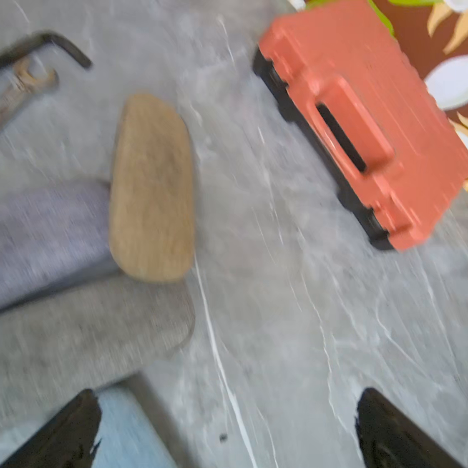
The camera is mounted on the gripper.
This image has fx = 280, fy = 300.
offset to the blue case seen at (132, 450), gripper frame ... 5.6 centimeters to the left, 8.7 centimeters down, 3.5 centimeters forward
